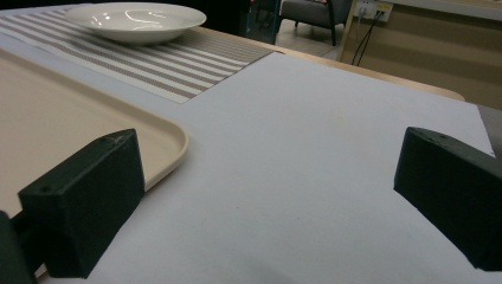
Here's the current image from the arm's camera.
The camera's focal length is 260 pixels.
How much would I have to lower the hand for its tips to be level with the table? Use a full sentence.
To bring its tips level with the table, the hand must descend 63 millimetres.
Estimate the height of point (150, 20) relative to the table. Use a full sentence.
Relative to the table, the height of point (150, 20) is 18 millimetres.
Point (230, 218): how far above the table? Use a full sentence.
Point (230, 218) is 0 millimetres above the table.
